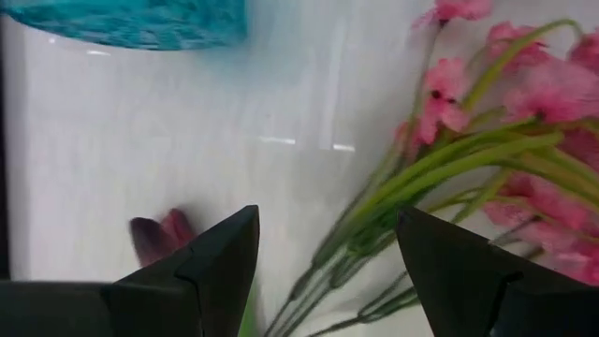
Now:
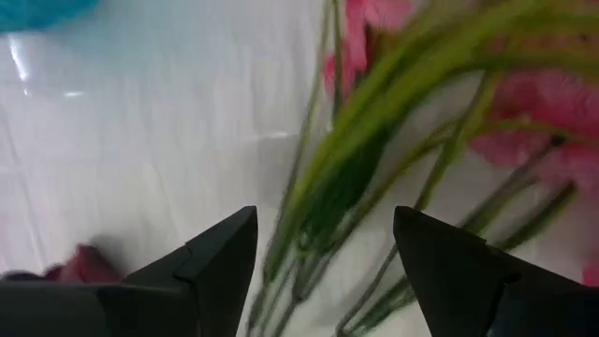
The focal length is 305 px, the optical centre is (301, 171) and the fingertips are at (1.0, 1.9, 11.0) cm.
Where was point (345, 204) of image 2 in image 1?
[388, 227]
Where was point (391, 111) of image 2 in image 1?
[438, 178]
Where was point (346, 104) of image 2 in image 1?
[409, 165]
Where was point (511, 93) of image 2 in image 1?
[517, 181]
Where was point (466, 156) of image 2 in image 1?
[477, 213]
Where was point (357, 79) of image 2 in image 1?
[422, 149]
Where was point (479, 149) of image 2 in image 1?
[486, 211]
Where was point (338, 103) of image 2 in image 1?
[403, 159]
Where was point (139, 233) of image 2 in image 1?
[223, 207]
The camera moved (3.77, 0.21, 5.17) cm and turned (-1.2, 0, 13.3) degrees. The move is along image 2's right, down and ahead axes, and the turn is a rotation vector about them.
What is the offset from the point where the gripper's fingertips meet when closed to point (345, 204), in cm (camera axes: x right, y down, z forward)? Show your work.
Same point in image 1: (388, 227)
Lens distortion: small
With the camera's turn undone = (388, 227) rotated by (1.2, 0, -13.3) degrees = (398, 199)
Disparity in x = 398 − 345 = 53 px
Pixels from centre = 398 − 301 = 97 px
Depth = (focal length × move right − pixels from centre × move ahead) / disparity = (305 × 3.77 − 97 × 5.17) / 53 = (1149.85 − 501.49) / 53 = 648.36 / 53 = 12.2 cm
Right of the camera = (x − centre x) × depth / focal length = (345 − 301) × 12.2 / 305 = 1.8 cm
Down from the camera = (y − centre y) × depth / focal length = (204 − 171) × 12.2 / 305 = 1.3 cm
Offset = (right, down, depth) − fingertips = (1.8, 1.3, 12.2) − (1.0, 1.9, 11.0) = (0.8, -0.6, 1.2) cm
Between the fingers? maybe
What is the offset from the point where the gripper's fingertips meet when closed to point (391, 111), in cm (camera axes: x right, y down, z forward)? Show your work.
Same point in image 1: (438, 178)
Lens distortion: small
With the camera's turn undone = (438, 178) rotated by (1.2, 0, -13.3) degrees = (435, 140)
Disparity in x = 435 − 391 = 44 px
Pixels from centre = 435 − 301 = 134 px
Depth = (focal length × move right − pixels from centre × move ahead) / disparity = (305 × 3.77 − 134 × 5.17) / 44 = (1149.85 − 692.78) / 44 = 457.07 / 44 = 10.4 cm
Right of the camera = (x − centre x) × depth / focal length = (391 − 301) × 10.4 / 305 = 3.1 cm
Down from the camera = (y − centre y) × depth / focal length = (111 − 171) × 10.4 / 305 = -2.0 cm
Offset = (right, down, depth) − fingertips = (3.1, -2.0, 10.4) − (1.0, 1.9, 11.0) = (2.1, -3.9, -0.6) cm
Between the fingers? no
